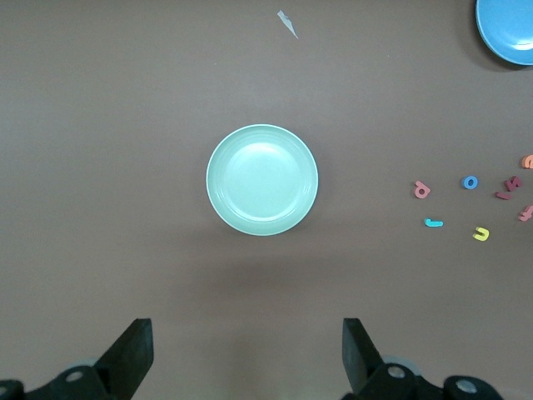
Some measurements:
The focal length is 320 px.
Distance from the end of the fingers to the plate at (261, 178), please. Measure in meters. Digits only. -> 0.438
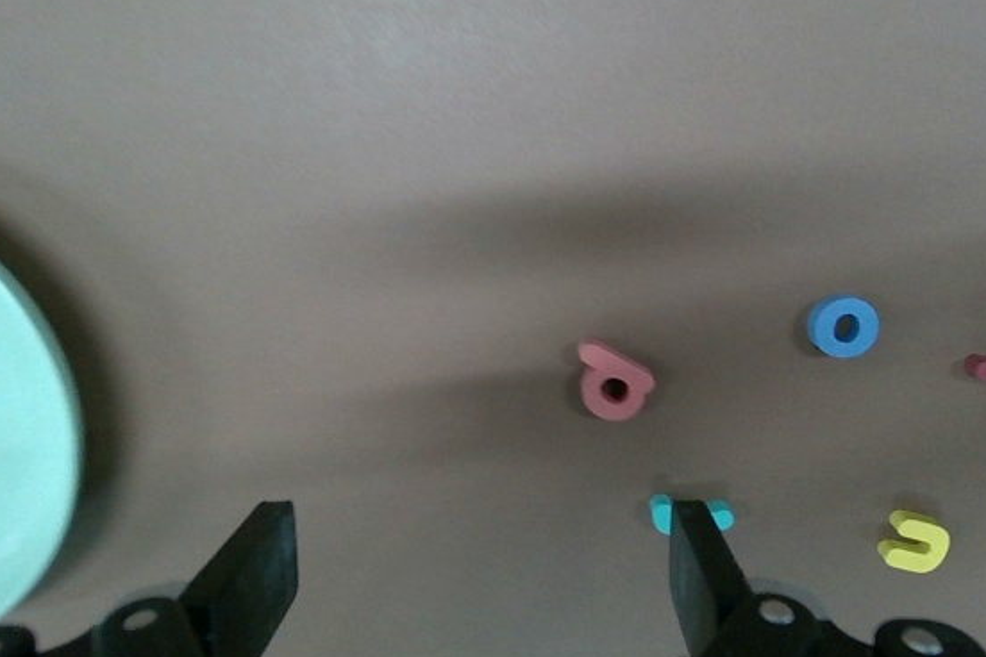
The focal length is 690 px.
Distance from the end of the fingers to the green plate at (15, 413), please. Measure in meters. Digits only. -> 0.214
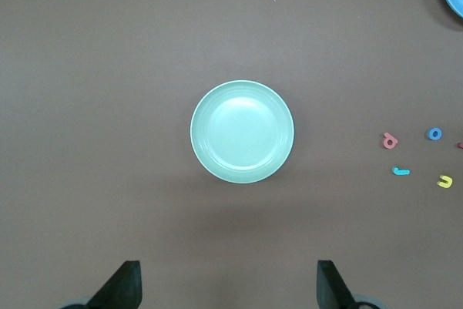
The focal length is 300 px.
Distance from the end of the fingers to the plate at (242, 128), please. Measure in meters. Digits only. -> 0.438
